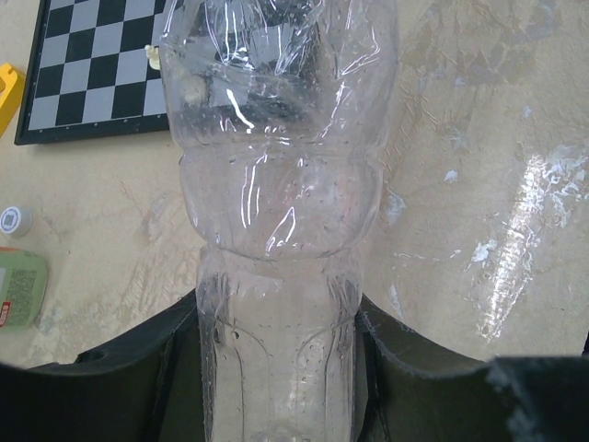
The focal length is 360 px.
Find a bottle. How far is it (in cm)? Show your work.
Position in the image: (23, 269)
Endpoints: (23, 251), (23, 328)
Apparent size = 328 - 251 = 77 px
Physical size ≈ 7.2 cm
Depth = focal length × physical size / apparent size = 360 × 7.2 / 77 = 33.7 cm
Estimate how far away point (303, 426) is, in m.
0.085
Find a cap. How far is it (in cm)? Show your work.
Position in the image: (15, 218)
Endpoints: (16, 206), (16, 237)
Apparent size = 237 - 206 = 31 px
Physical size ≈ 3.1 cm
Depth = focal length × physical size / apparent size = 360 × 3.1 / 31 = 36.0 cm
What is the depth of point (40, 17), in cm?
39.6
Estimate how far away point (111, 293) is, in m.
0.330
